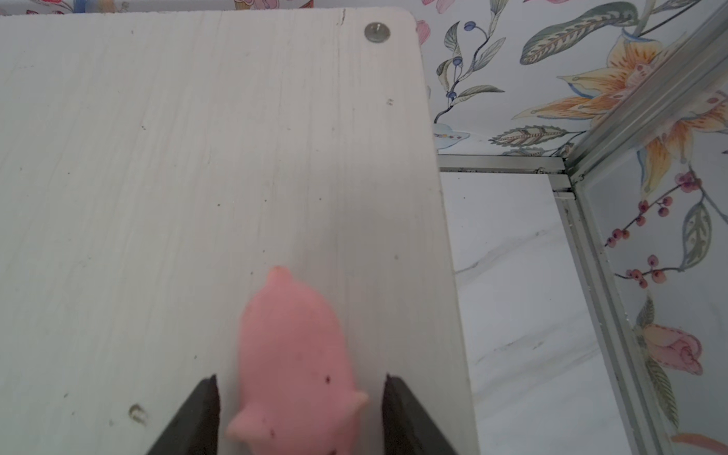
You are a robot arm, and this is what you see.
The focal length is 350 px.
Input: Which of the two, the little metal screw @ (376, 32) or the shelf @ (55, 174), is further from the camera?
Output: The little metal screw
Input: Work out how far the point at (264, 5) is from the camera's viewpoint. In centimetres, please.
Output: About 35.9 centimetres
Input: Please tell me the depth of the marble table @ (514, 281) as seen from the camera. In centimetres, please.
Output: About 50.8 centimetres
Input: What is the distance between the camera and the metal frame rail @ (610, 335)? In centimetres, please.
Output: About 51.7 centimetres
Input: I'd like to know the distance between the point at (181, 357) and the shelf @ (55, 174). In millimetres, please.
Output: About 92 millimetres
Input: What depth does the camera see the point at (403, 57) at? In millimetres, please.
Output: About 163 millimetres
